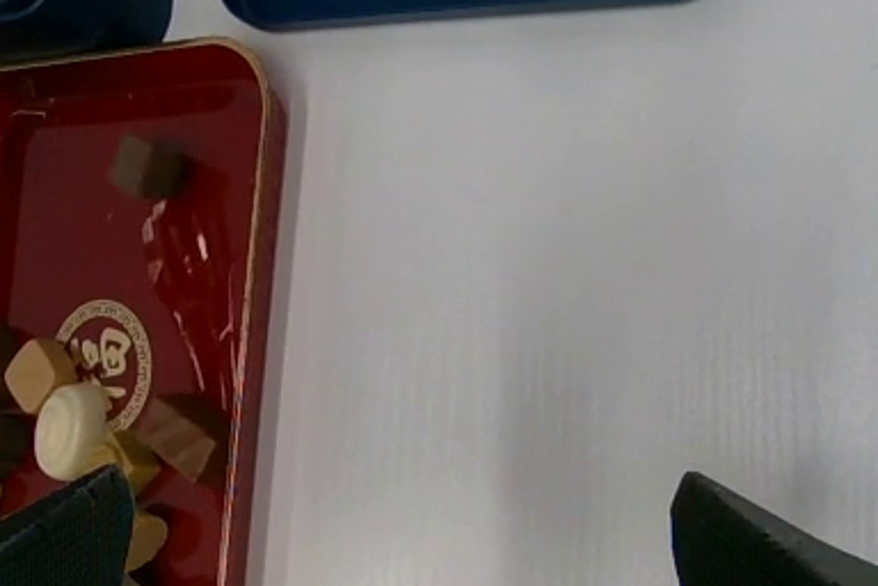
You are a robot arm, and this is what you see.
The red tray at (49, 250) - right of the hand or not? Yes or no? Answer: No.
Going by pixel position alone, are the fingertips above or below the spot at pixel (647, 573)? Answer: Above.
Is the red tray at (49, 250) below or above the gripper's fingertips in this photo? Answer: Above.
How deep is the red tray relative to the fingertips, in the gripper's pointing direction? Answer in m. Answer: 0.195 m.
